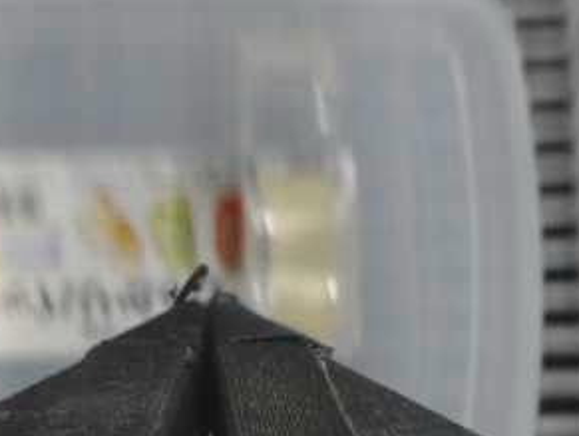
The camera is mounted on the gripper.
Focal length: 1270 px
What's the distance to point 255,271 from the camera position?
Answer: The distance between the lens and point 255,271 is 31.8 centimetres.
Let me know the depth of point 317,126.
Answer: Point 317,126 appears at a camera distance of 33.8 centimetres.
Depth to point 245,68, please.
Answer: Relative to the camera, point 245,68 sits at a depth of 34.0 centimetres.
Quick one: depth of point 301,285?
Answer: From the viewpoint of this photo, point 301,285 is 30.8 centimetres away.
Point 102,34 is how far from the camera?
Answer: The image puts point 102,34 at a depth of 33.9 centimetres.
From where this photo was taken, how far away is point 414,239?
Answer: The camera is separated from point 414,239 by 33.8 centimetres.
